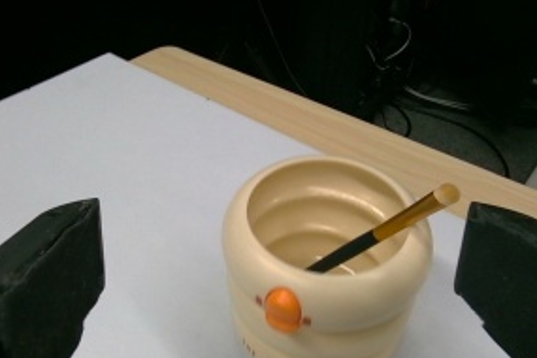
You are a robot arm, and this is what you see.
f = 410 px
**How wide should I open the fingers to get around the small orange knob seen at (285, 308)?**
0.016 metres

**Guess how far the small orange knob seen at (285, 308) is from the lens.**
0.172 metres

